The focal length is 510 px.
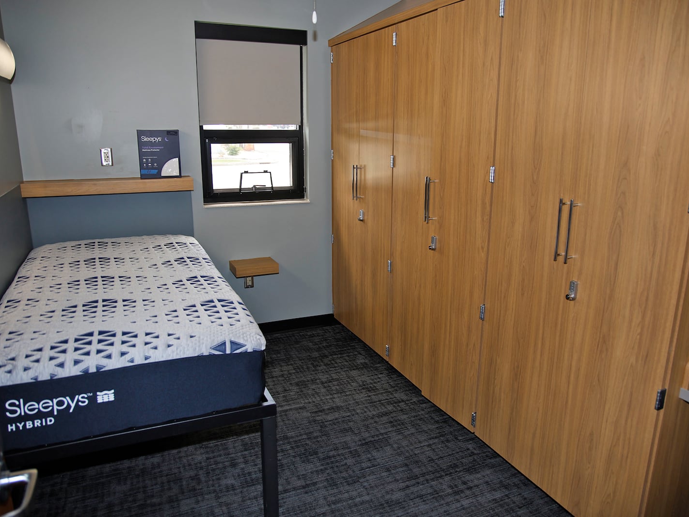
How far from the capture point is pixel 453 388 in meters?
2.80

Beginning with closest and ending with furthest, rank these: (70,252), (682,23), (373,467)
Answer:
(682,23) → (373,467) → (70,252)

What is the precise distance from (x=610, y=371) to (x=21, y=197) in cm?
336

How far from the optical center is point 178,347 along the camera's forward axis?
1745mm

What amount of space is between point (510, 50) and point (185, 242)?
2246mm

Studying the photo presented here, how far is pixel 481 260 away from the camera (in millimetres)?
2465

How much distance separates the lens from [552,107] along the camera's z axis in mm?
2006

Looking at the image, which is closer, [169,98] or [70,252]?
[70,252]

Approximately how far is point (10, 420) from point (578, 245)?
2.03 meters

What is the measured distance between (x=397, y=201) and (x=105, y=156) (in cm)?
202

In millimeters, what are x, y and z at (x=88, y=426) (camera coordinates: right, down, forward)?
(-831, 543, 1671)

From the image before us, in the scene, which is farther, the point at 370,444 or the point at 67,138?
the point at 67,138

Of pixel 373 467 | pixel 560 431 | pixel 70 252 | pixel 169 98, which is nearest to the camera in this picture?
pixel 560 431

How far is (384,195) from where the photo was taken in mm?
3340

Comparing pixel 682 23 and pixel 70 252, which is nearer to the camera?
pixel 682 23

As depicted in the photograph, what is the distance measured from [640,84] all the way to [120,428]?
6.79 ft

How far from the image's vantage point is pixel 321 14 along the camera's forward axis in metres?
3.93

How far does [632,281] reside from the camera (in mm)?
1741

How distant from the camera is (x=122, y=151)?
356cm

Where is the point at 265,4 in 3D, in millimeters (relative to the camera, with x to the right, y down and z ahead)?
(-579, -1879, 3775)

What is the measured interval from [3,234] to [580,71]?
272 centimetres

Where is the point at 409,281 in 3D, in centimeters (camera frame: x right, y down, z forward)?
(41, 14, 314)

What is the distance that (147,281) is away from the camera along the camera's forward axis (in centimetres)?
239
